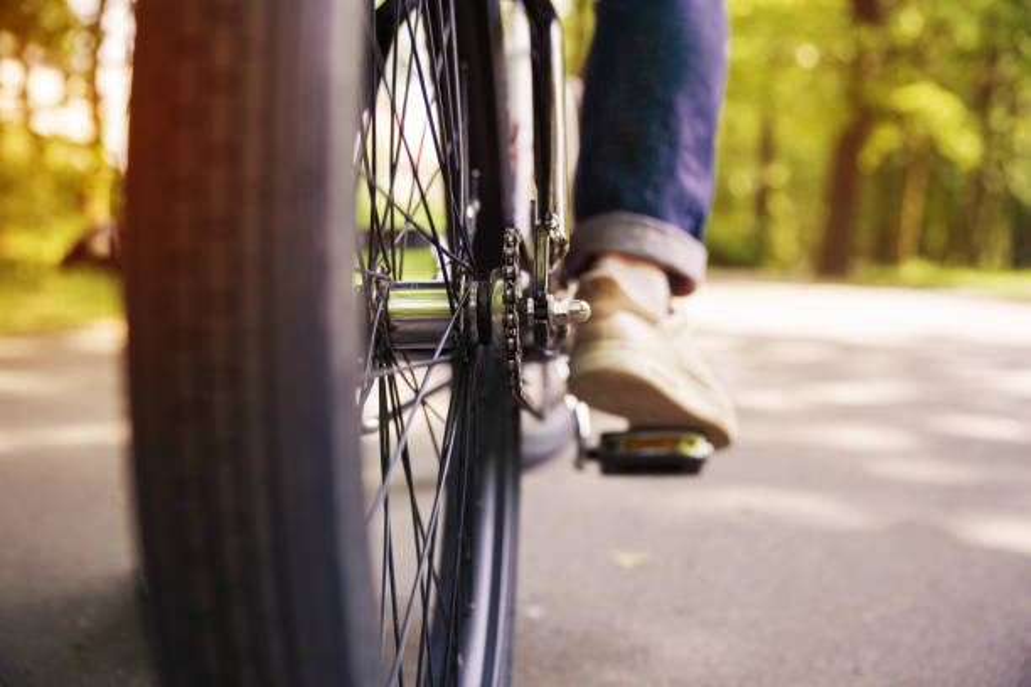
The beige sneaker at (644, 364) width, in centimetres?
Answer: 9.5 centimetres.
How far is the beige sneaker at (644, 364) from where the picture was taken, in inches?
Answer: 44.1 inches.
